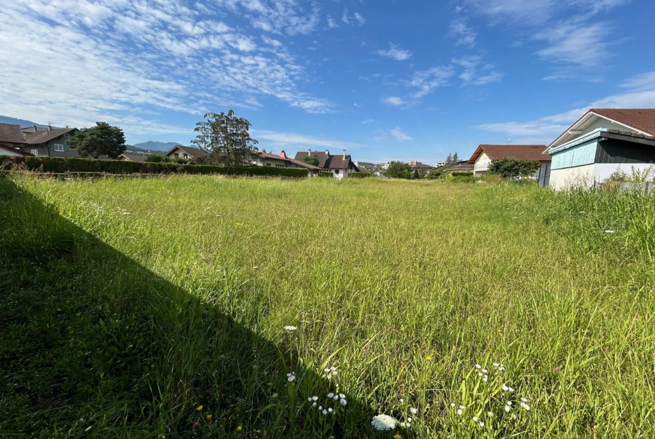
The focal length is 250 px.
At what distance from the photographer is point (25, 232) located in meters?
2.66

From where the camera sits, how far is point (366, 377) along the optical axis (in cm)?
142

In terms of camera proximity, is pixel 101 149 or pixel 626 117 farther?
pixel 101 149

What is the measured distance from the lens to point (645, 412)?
3.90 ft

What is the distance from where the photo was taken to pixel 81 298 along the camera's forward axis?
74.0 inches

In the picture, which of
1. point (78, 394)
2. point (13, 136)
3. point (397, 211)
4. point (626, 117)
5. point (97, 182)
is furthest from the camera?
point (13, 136)

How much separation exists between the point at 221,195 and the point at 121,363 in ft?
25.4

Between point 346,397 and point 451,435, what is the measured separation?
0.49m

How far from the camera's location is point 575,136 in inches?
607

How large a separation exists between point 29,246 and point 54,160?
61.6 ft

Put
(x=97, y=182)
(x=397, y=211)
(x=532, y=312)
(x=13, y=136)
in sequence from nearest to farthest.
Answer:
(x=532, y=312)
(x=397, y=211)
(x=97, y=182)
(x=13, y=136)

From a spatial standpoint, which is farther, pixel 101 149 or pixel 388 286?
pixel 101 149

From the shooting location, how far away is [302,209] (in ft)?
21.1

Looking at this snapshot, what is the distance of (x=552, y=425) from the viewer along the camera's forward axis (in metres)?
1.12

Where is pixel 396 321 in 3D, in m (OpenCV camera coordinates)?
(0.52, 0.78, 1.92)

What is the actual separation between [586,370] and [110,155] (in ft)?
193

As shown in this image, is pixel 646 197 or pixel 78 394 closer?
pixel 78 394

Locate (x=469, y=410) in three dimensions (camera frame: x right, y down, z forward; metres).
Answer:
(0.70, 0.93, 1.23)

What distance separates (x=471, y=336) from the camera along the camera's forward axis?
175 cm

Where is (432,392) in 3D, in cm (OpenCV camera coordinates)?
(57, 95, 138)

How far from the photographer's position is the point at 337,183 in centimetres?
1653

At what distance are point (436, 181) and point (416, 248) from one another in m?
30.5

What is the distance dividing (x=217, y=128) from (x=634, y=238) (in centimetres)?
3028
